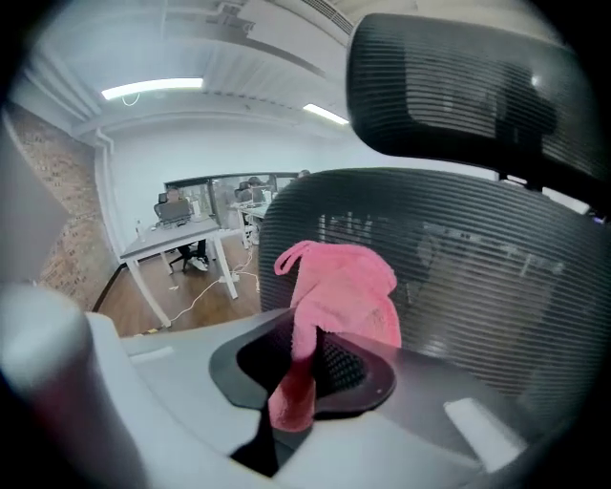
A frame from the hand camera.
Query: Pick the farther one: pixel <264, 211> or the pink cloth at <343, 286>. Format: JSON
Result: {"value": "pixel <264, 211>"}
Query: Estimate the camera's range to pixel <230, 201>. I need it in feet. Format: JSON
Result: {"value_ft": 9.9}
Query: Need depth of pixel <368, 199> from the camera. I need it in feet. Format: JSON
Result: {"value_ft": 0.3}
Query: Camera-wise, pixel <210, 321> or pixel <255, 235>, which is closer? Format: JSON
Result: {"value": "pixel <210, 321>"}
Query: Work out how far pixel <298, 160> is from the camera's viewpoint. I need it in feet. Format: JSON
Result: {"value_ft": 12.2}
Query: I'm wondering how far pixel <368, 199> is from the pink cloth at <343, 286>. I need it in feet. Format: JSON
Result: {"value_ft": 0.2}
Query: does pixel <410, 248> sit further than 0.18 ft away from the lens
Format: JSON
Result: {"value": true}
